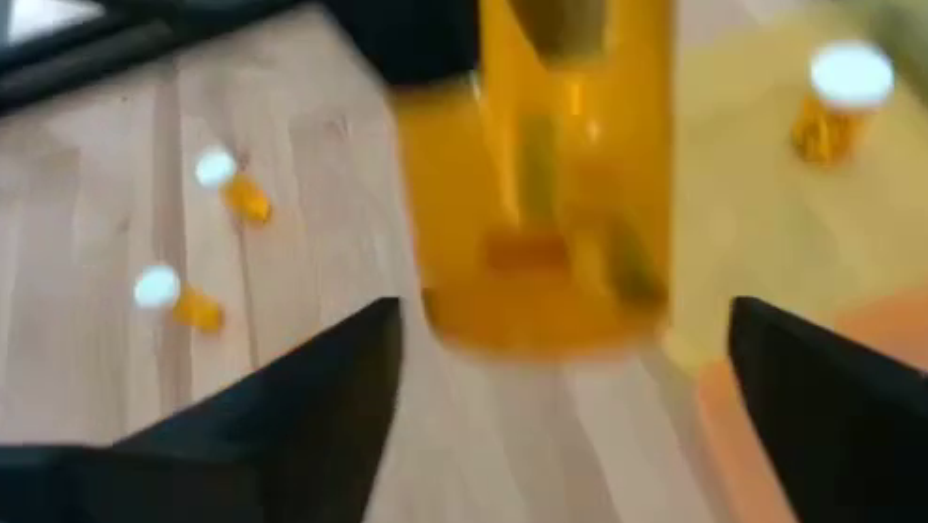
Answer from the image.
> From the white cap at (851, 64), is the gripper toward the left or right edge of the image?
left
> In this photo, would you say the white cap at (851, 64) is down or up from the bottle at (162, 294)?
up
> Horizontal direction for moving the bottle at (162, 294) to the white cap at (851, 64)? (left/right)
right
